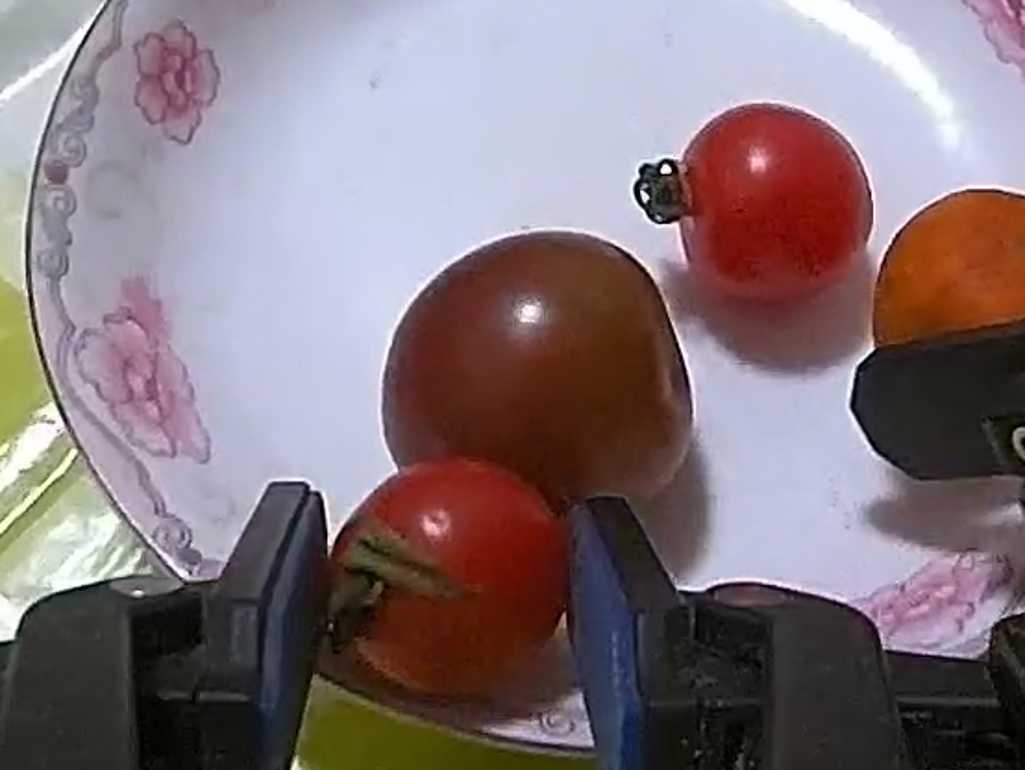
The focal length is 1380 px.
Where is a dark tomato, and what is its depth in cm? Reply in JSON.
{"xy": [533, 360], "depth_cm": 17.0}
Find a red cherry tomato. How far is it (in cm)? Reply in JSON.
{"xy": [770, 193], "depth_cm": 19.6}
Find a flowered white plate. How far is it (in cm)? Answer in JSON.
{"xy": [432, 34], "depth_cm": 24.8}
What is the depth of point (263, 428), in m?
0.201
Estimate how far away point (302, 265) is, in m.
0.221
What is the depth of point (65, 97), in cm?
21.2
